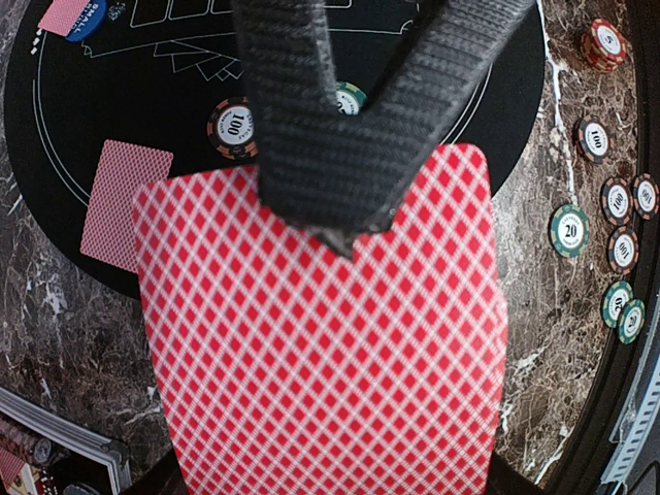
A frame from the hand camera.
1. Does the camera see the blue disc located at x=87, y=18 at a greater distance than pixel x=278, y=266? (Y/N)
Y
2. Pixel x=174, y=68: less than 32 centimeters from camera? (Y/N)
Y
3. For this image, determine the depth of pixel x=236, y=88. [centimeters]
21.8 centimeters
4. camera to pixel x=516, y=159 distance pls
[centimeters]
21.6 centimeters
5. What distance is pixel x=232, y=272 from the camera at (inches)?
2.2 inches
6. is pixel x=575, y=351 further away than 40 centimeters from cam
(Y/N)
N
